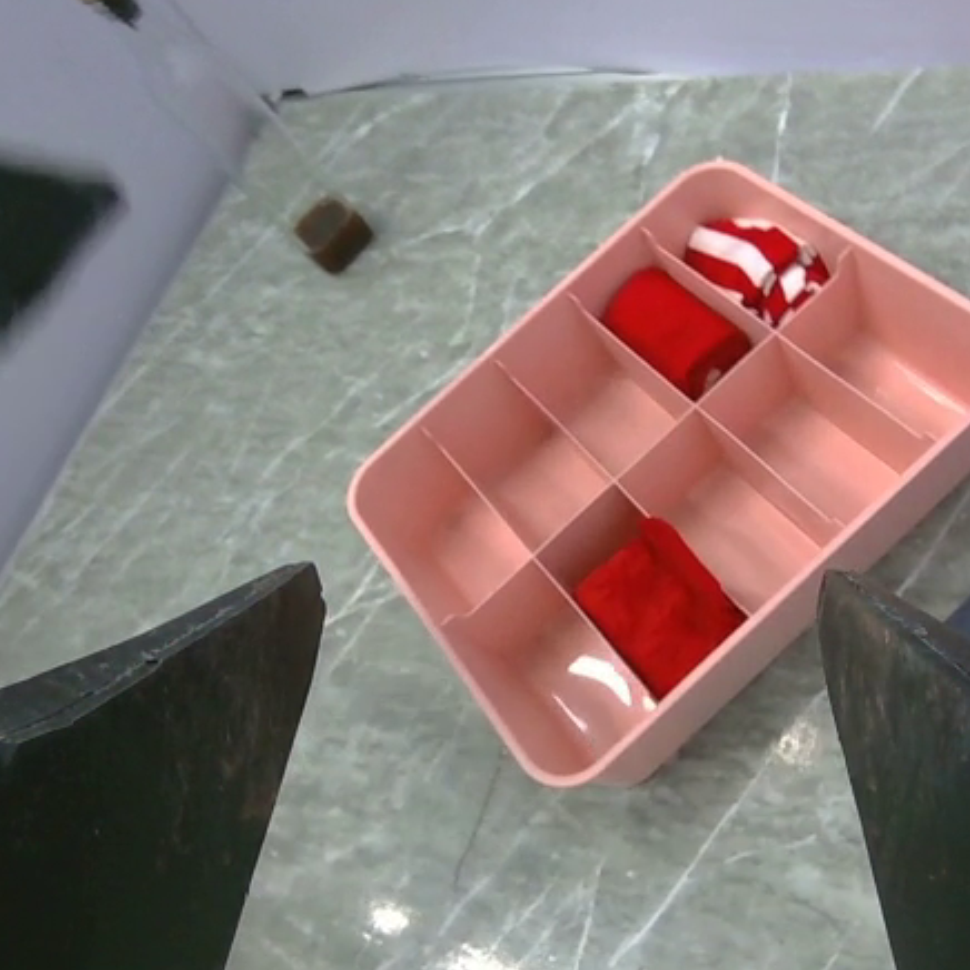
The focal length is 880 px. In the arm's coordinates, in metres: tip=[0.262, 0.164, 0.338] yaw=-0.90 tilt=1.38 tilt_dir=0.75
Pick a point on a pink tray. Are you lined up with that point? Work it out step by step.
Pink tray: at (824, 526)
Going straight down, the gripper lands at: (845, 817)
Gap right in the image ≈ 0.013 m, after correcting for the viewing angle (in raw pixels, the point is left of the landing spot)
Gap up in the image ≈ 0.127 m
Image right, in the arm's axes = (cos(yaw), sin(yaw)) = (cos(-0.90), sin(-0.90)) = (0.622, -0.783)
Image up, in the arm's axes = (-sin(yaw), cos(yaw)) = (0.783, 0.622)
Move = gap right × image right + gap up × image up = 0.013 × (0.622, -0.783) + 0.127 × (0.783, 0.622) = (0.108, 0.069) m
Target = tip + move = (0.262, 0.164) + (0.108, 0.069) = (0.370, 0.233) m
Length of the move = √(0.108² + 0.069²) = 0.128 m
Lined up (within 0.02 m)? 0.128 ≥ 0.02, so no
